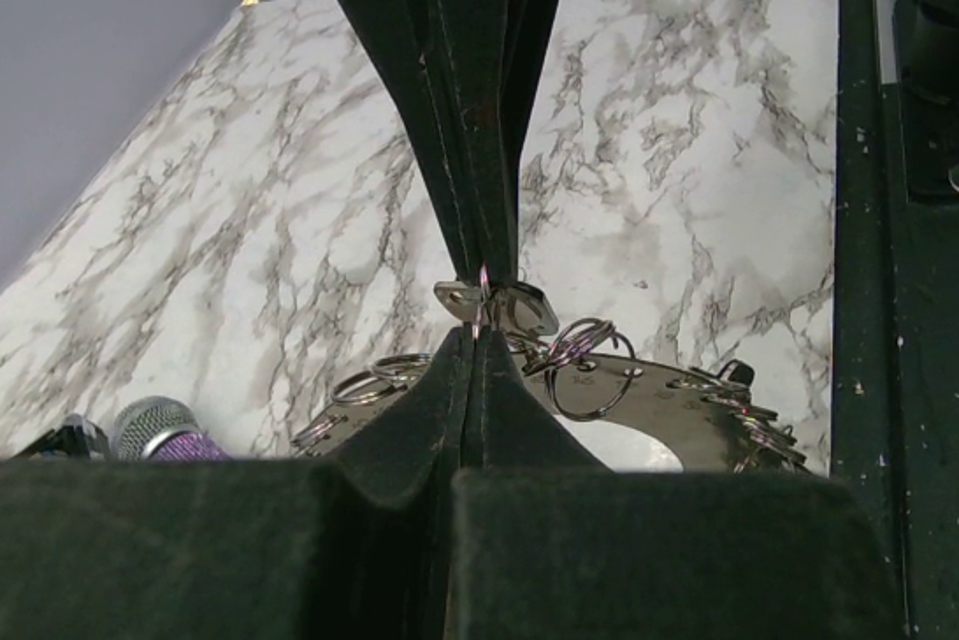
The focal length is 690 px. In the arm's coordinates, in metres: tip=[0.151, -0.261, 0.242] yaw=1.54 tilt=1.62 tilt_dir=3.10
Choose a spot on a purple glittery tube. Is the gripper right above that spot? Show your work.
Purple glittery tube: at (192, 445)
Going straight down, the gripper lands at: (652, 630)
Gap right in the image ≈ -0.247 m
Gap up in the image ≈ 0.106 m
Image right, in the arm's axes = (cos(yaw), sin(yaw)) = (cos(1.54), sin(1.54)) = (0.031, 1.000)
Image up, in the arm's axes = (-sin(yaw), cos(yaw)) = (-1.000, 0.031)
Move = gap right · image right + gap up · image up = -0.247 · (0.031, 1.000) + 0.106 · (-1.000, 0.031) = (-0.114, -0.244) m
Target = tip + move = (0.151, -0.261) + (-0.114, -0.244) = (0.037, -0.505) m
Distance to move = √((-0.114)² + (-0.244)²) = 0.269 m
Lined up (within 0.02 m)? 0.269 ≥ 0.02, so no
